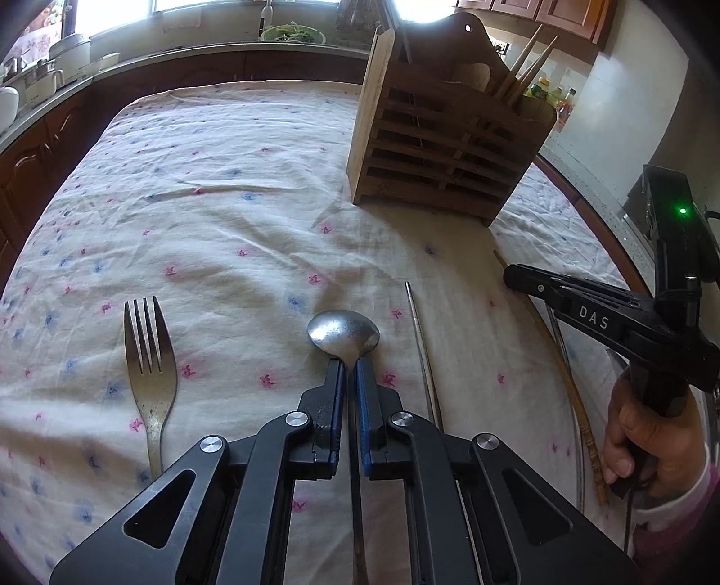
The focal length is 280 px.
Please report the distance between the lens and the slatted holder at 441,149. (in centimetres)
The slatted holder at 441,149 is at a depth of 17.5 centimetres.
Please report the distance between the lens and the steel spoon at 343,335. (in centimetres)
The steel spoon at 343,335 is at a depth of 13.4 centimetres.
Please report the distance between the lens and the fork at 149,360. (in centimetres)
The fork at 149,360 is at a depth of 10.6 centimetres.
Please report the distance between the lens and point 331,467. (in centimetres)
Point 331,467 is at a depth of 6.3 centimetres.
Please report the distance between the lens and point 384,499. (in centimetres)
Point 384,499 is at a depth of 9.7 centimetres.
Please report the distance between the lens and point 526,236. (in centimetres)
Point 526,236 is at a depth of 25.1 centimetres.
